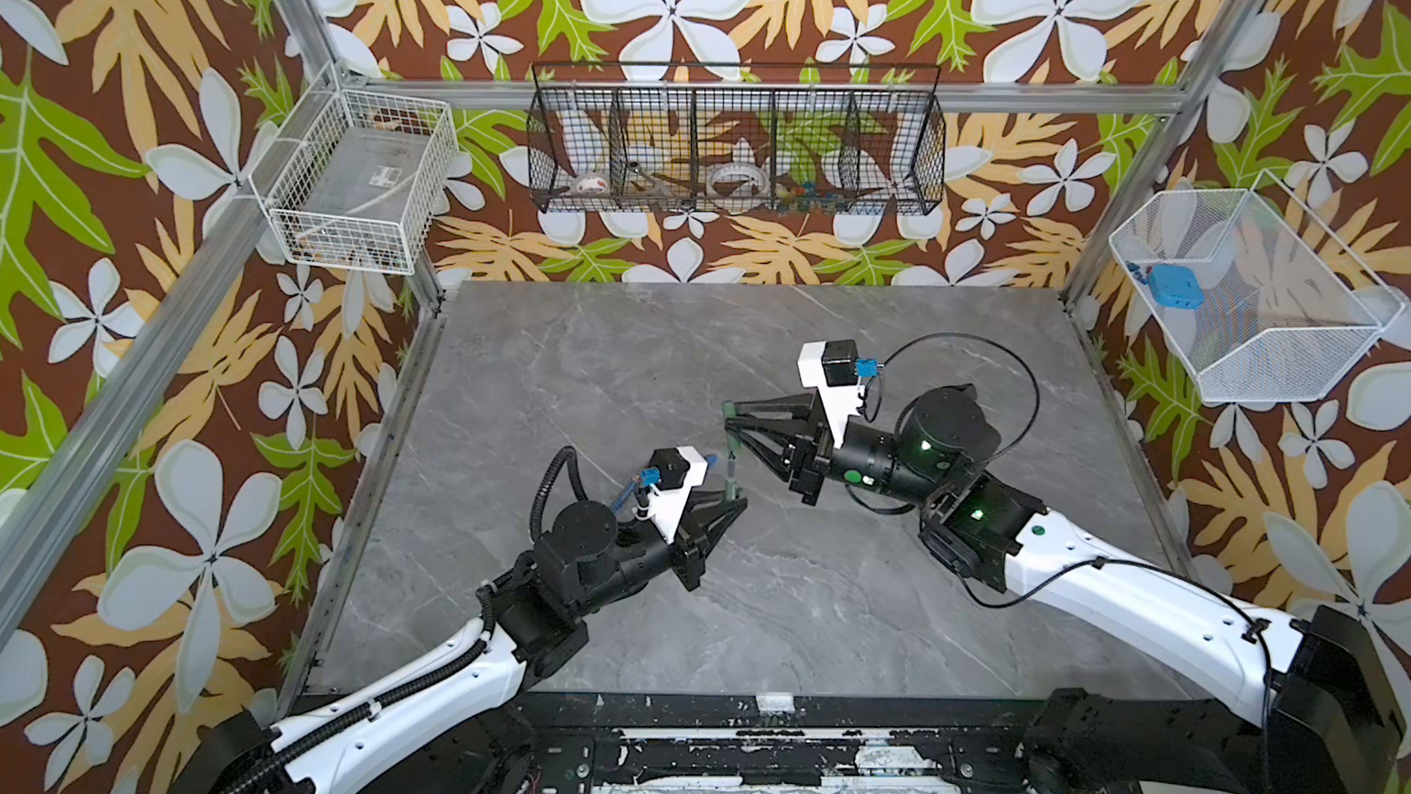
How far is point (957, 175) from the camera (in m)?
1.074
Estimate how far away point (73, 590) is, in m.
0.562
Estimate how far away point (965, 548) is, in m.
0.558
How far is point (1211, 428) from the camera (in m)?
0.912
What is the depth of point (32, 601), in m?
0.494
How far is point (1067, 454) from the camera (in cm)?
102.4
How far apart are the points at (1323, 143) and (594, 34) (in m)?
0.871
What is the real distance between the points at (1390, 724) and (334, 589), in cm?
109.4
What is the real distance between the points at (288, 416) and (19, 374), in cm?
34.4
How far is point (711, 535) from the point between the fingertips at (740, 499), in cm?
5.1
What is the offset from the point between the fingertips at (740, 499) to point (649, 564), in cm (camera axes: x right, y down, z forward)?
-9.2, 4.7, -7.9
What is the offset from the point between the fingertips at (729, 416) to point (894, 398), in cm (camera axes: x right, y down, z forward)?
13.9, -2.2, -7.4
